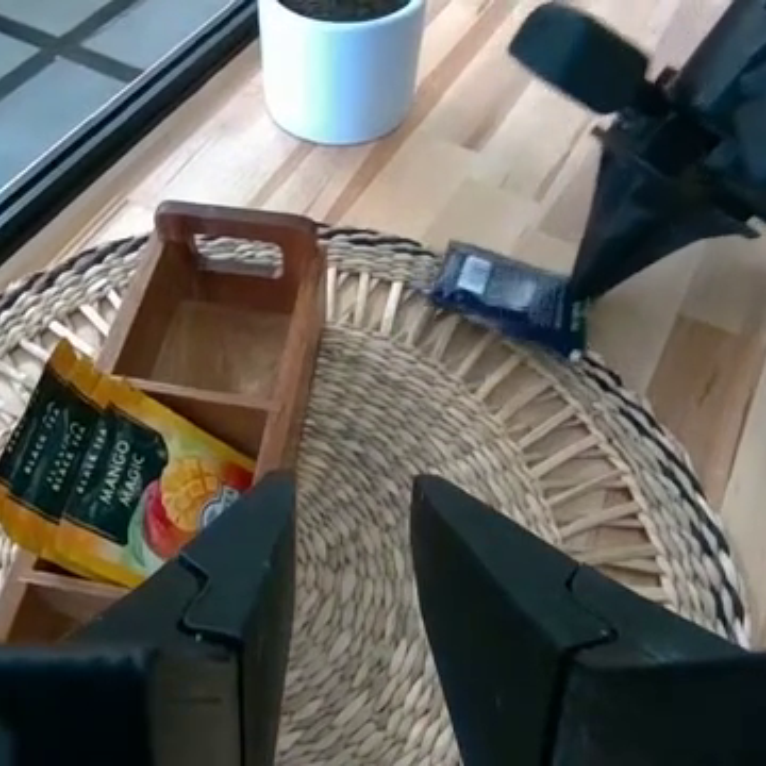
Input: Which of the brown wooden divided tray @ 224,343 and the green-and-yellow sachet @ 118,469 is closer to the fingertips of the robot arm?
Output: the green-and-yellow sachet
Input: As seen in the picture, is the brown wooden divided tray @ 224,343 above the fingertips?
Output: yes
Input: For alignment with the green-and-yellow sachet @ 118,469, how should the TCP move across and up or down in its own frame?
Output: 7.2 cm left, 4.8 cm down
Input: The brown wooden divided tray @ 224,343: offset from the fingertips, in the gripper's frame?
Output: 4.7 cm left, 3.3 cm down, 20.8 cm forward
